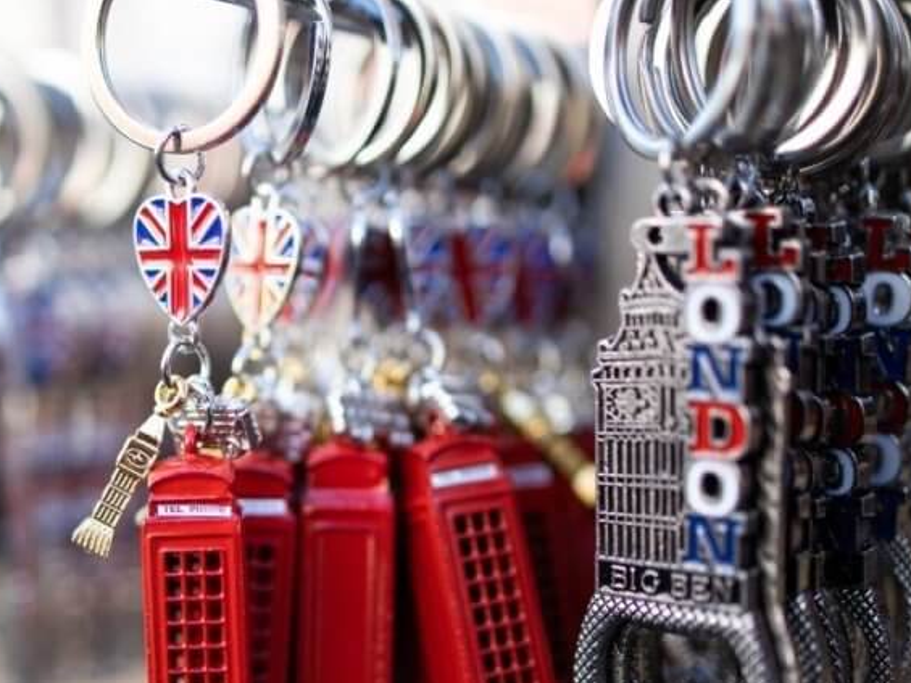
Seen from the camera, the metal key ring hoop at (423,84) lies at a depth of 38.2 cm.
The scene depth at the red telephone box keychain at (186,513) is 35.0 cm.
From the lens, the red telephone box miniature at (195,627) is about 35.0 cm away.
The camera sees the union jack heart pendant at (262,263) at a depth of 36.9 cm.
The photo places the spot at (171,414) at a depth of 35.6 cm.
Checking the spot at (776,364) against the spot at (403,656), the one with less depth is the spot at (776,364).
